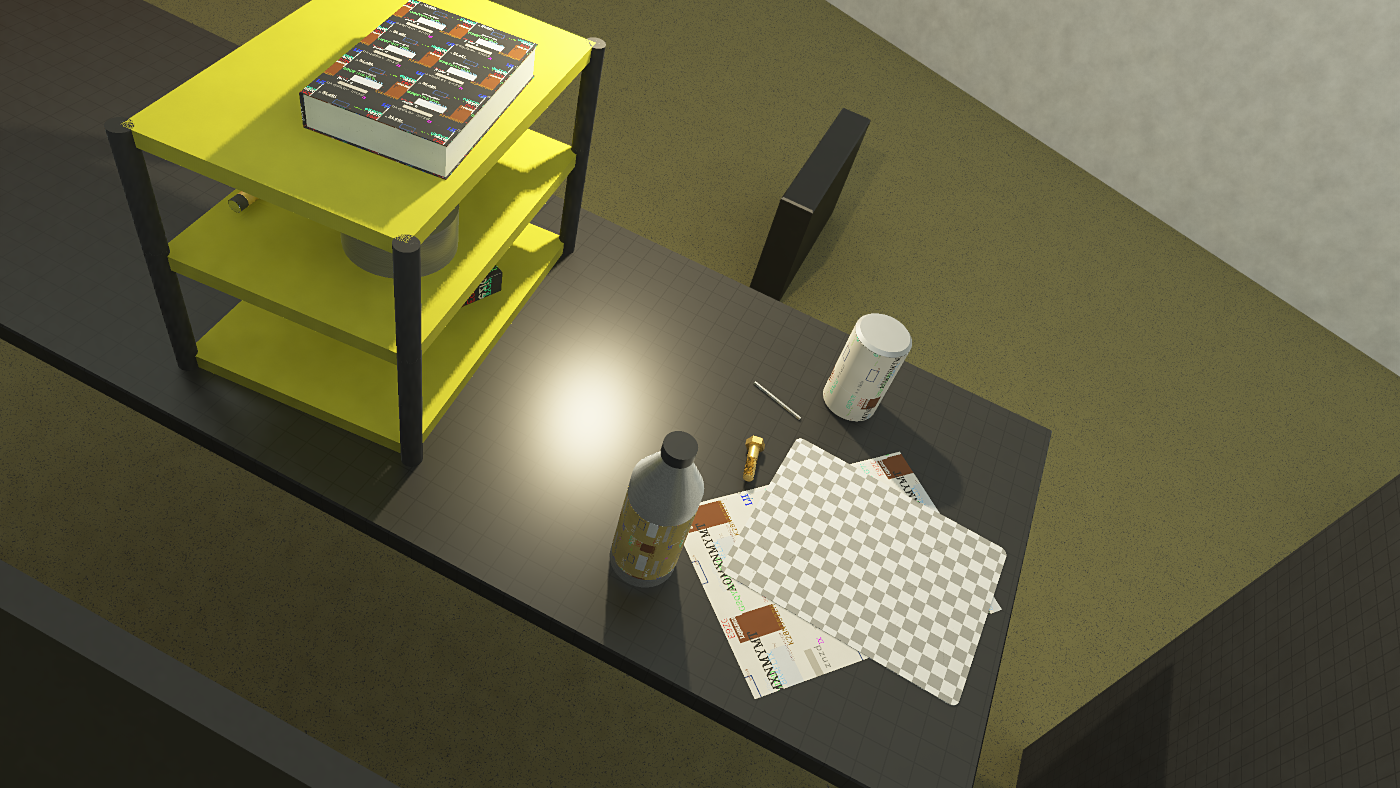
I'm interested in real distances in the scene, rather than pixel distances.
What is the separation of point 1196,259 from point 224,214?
2786 mm

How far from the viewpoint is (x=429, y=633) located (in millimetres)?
1562

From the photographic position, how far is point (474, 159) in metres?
0.799

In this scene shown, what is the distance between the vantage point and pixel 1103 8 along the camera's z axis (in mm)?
2770

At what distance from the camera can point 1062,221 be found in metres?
2.805

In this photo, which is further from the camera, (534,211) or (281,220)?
(534,211)

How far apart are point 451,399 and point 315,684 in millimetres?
757

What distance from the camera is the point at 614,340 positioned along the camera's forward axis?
1092 mm

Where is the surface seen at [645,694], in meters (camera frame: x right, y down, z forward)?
(-0.093, 0.512, 1.576)

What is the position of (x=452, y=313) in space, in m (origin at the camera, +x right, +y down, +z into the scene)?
(-0.234, -0.076, 0.875)

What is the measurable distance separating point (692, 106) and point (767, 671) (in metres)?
2.208

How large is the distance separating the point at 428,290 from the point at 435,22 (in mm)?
248

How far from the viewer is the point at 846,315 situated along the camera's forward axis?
231.4 centimetres

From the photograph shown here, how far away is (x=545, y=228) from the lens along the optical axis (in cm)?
119.1

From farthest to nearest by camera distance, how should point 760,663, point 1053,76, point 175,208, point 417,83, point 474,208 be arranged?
point 1053,76 → point 175,208 → point 474,208 → point 760,663 → point 417,83

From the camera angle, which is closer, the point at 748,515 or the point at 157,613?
the point at 748,515

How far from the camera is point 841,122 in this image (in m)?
2.303
